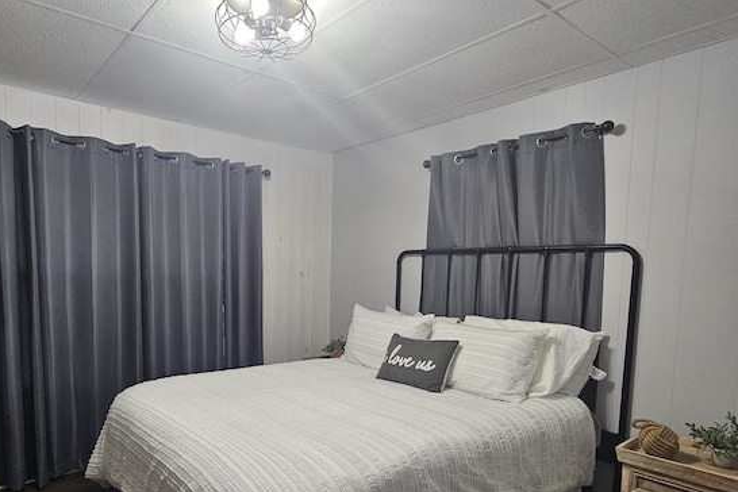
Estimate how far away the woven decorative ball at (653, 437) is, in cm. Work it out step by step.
Endpoints: (636, 439), (679, 439)
Real size ≈ 18.0 cm
Size in pixels = 679 − 636 = 43 px
Focal length ≈ 480 px
Depth = focal length × real size ÷ size in pixels = 480 × 18.0 ÷ 43 = 200.9 cm
